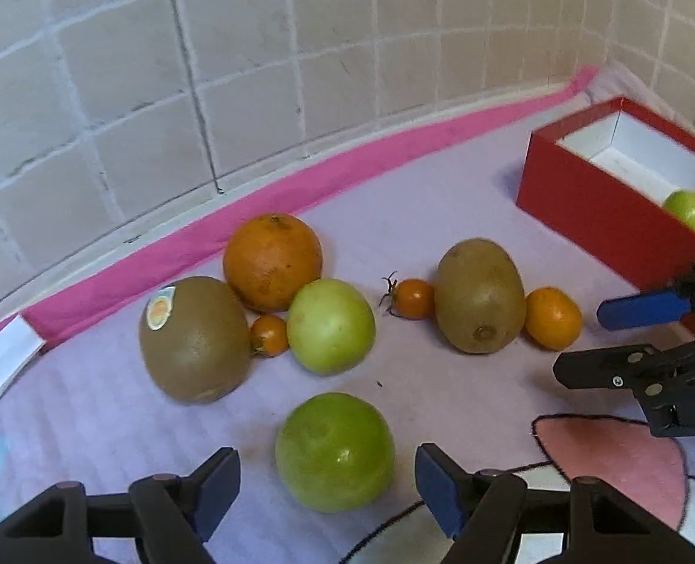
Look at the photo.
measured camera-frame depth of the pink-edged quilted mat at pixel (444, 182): 35cm
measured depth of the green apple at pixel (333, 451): 16cm
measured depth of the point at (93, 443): 20cm
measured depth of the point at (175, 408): 21cm
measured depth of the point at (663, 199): 36cm
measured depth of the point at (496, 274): 22cm
